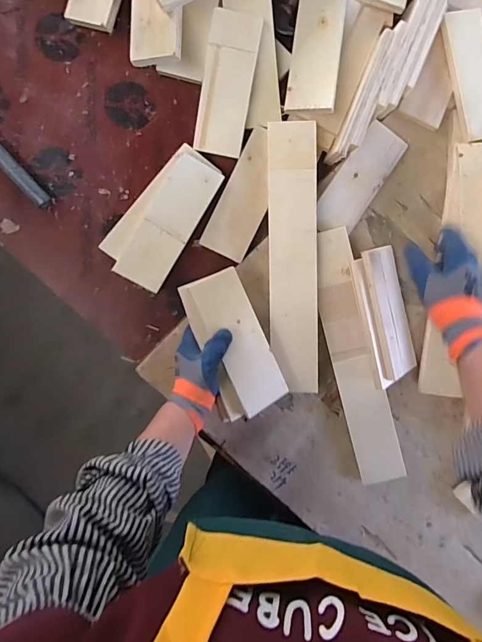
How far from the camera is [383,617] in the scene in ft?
0.863

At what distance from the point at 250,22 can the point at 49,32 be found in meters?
0.288

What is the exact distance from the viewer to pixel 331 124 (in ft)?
1.756

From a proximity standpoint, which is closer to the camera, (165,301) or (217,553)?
(217,553)

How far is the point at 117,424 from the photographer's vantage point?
1.260 metres

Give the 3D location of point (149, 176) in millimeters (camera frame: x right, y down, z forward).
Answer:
(-135, -220, 572)

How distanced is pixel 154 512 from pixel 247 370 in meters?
0.195

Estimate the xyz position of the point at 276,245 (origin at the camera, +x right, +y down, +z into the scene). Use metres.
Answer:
(0.055, -0.115, 0.561)

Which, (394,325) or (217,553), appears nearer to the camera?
(217,553)

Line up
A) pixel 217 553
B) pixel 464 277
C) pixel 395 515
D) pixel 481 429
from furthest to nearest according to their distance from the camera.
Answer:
pixel 395 515 → pixel 464 277 → pixel 481 429 → pixel 217 553

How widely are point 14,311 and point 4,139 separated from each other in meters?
0.978

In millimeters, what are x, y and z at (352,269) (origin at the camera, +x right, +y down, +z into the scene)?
(168, -79, 554)

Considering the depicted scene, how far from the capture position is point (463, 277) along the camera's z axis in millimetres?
415

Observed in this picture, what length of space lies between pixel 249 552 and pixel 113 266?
40.8 centimetres

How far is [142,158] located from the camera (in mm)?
571

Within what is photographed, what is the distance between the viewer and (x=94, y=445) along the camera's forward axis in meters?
1.247

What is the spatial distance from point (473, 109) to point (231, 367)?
54.1 cm

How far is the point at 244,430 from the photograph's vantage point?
63.4cm

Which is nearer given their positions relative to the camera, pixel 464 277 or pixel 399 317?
pixel 464 277

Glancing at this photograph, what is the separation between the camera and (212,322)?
536 millimetres

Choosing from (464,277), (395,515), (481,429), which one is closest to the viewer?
(481,429)

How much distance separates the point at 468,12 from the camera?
49.1 cm

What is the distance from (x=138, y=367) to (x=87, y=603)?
31.4 cm
